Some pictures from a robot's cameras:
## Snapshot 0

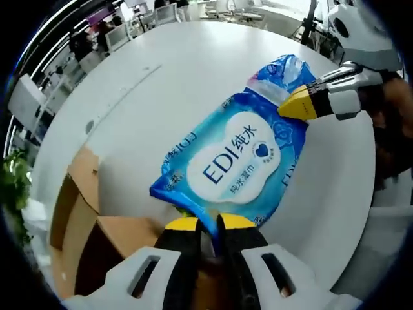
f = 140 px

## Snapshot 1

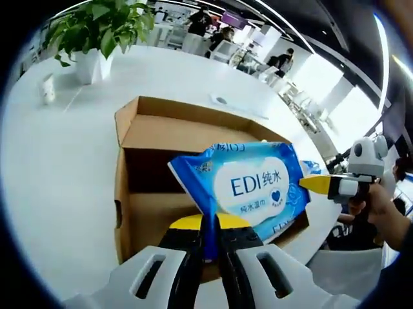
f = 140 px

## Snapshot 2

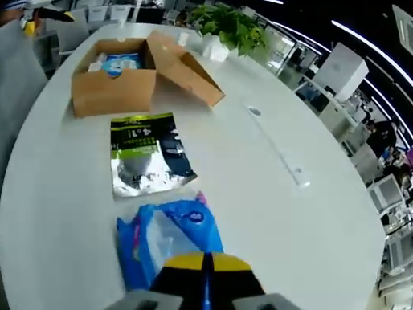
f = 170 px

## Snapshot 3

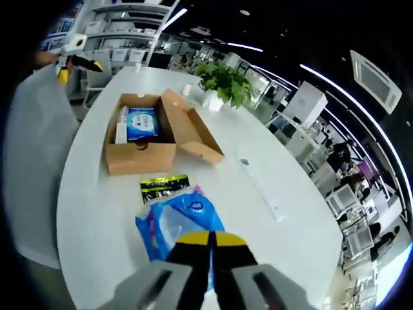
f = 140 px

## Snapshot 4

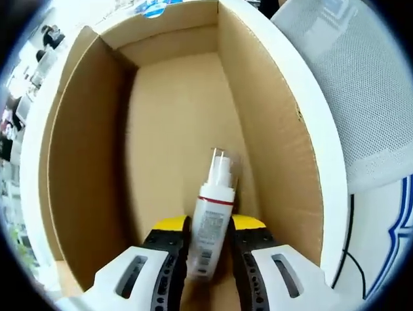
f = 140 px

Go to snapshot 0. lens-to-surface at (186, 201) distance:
12 cm
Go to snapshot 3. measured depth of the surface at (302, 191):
59 cm
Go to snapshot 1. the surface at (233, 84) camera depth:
64 cm
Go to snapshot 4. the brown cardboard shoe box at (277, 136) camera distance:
7 cm
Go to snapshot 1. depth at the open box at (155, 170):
19 cm
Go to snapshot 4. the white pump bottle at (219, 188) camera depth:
10 cm
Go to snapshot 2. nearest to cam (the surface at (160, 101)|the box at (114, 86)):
the box at (114, 86)
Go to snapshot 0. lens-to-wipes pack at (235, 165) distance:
13 cm
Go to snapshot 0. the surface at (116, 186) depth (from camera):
17 cm
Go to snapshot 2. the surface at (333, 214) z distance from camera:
32 cm
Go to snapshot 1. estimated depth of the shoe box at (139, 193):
19 cm
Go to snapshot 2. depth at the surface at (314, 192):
34 cm
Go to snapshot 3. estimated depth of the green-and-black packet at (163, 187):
29 cm
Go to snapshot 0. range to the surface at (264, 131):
14 cm
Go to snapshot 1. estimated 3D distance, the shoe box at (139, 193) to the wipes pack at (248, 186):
17 cm
